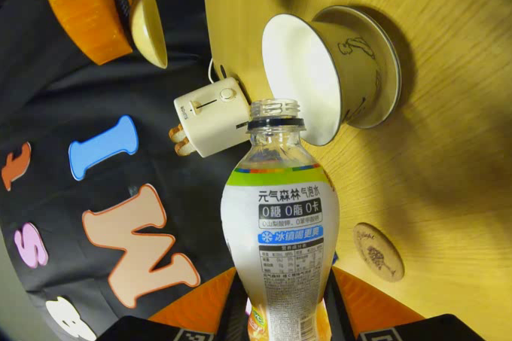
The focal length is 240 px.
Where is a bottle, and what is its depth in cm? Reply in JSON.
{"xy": [278, 202], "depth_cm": 9.2}
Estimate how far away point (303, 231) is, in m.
0.09
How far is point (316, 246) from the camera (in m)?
0.10
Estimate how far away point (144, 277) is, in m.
0.54
